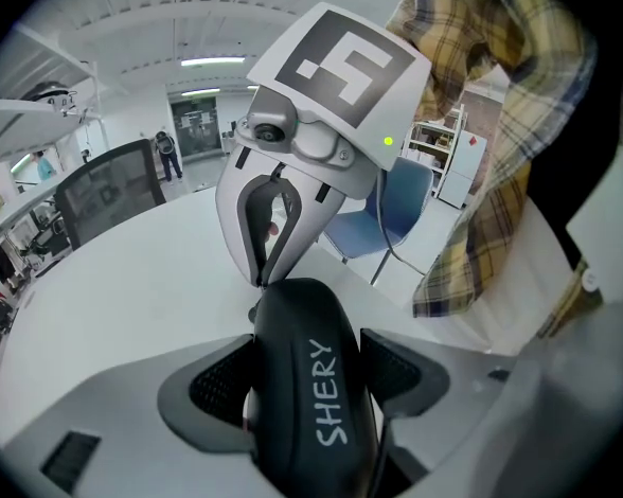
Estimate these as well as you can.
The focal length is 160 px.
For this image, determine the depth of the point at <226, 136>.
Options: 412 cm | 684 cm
412 cm
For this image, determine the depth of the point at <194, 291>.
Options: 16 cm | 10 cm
16 cm
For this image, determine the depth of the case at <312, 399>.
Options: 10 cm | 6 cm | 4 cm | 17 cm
6 cm
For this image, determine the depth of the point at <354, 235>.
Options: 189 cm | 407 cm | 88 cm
88 cm
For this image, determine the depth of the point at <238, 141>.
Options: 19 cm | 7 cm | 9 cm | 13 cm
9 cm
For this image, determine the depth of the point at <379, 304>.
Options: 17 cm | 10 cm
17 cm
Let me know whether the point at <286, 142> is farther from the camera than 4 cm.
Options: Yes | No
Yes
